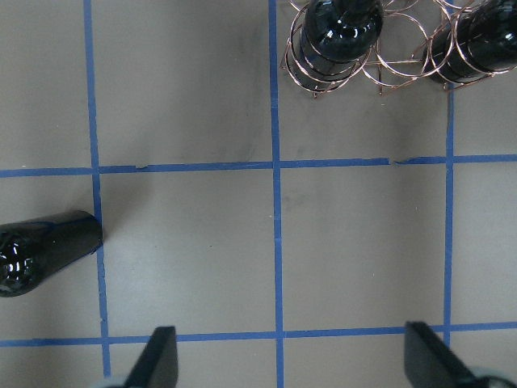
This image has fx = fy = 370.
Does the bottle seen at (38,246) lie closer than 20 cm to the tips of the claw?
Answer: no
